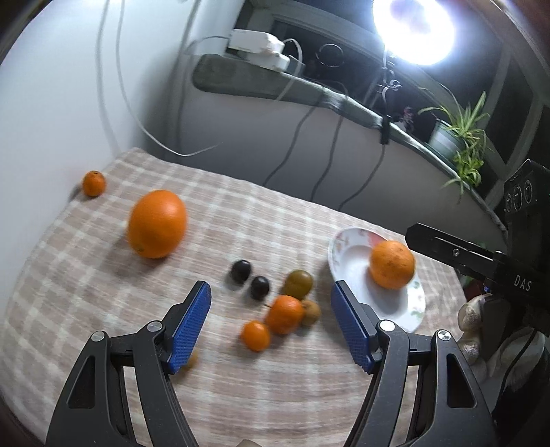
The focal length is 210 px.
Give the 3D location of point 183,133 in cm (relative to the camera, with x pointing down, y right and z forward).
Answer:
(-23.2, -21.3, 45.0)

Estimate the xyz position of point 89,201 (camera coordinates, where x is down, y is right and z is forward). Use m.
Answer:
(-0.038, -0.255, 0.215)

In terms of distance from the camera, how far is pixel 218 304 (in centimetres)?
19.6

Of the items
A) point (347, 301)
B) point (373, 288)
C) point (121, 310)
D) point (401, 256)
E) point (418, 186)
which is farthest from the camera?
point (418, 186)

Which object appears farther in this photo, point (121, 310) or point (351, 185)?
point (351, 185)

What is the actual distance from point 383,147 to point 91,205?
0.573 meters

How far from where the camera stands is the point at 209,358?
15.2 centimetres

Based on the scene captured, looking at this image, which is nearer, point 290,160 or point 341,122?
point 341,122

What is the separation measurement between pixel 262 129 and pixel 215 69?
17.7 cm

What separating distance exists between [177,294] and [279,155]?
1.242 feet

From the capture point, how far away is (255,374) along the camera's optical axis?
15.4 cm

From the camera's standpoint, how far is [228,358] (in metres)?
0.158

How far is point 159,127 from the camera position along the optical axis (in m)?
0.407

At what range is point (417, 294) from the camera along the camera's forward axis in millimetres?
255

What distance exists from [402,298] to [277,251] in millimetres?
204

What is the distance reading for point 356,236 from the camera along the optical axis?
30.6 centimetres

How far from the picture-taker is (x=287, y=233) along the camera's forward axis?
301mm

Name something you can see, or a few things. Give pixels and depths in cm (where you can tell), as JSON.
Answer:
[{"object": "fruit", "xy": [192, 360]}, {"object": "small mandarin", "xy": [93, 183], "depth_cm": 21.0}]
